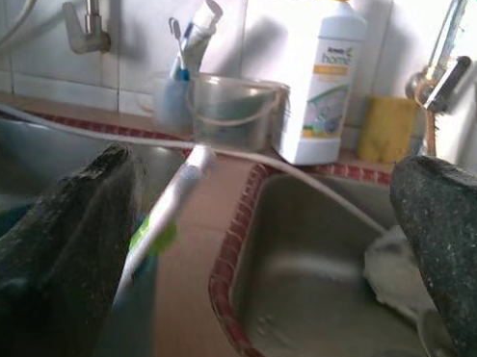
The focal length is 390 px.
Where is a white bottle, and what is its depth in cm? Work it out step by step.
Position in the image: (326, 51)
Edge pixels: (292, 65), (351, 79)
Size in the image = sqrt((351 - 292)^2 + (79 - 65)^2) = 61 px
True size: about 7.5 cm
Depth = focal length * true size / size in the image = 390 * 7.5 / 61 = 48.0 cm
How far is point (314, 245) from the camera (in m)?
0.535
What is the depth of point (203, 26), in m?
0.484
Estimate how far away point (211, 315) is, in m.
0.254
